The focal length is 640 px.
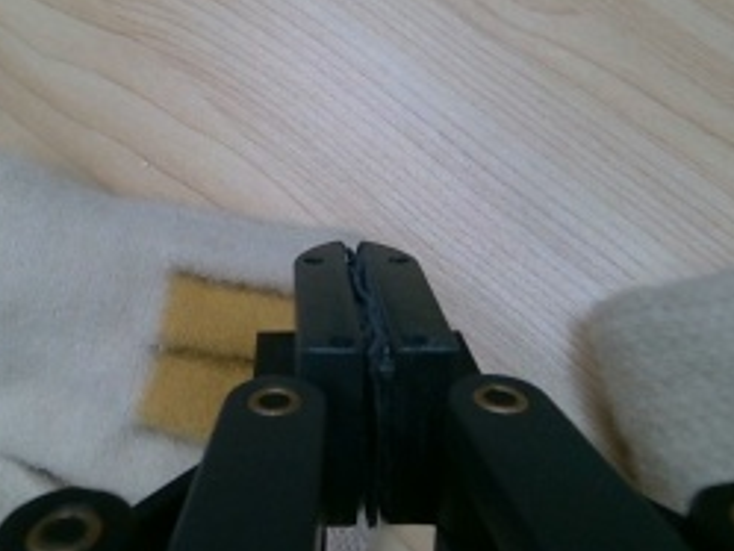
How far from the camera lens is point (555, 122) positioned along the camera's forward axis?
18.0 cm

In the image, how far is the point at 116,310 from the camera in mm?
155

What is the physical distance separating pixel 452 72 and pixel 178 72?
8.2 cm

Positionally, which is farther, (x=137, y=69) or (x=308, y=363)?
(x=137, y=69)

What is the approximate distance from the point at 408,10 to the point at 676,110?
80 mm

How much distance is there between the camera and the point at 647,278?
0.165 meters

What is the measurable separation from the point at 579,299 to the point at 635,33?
0.082 metres

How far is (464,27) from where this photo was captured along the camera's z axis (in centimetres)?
19.1

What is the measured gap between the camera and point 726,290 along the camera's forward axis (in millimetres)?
158

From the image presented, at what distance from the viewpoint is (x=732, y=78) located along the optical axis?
0.183m

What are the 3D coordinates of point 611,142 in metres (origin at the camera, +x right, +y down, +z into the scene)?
(0.065, -0.036, 0.177)

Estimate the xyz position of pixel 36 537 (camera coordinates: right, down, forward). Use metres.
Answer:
(-0.028, 0.022, 0.052)

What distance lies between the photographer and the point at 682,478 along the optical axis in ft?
0.400

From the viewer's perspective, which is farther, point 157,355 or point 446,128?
point 446,128

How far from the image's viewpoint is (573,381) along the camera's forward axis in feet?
0.516

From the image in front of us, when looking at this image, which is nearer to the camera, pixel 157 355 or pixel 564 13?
pixel 157 355

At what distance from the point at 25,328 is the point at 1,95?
3.37 inches

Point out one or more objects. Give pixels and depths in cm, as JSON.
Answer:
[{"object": "tan patches", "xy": [207, 346], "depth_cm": 15.2}]
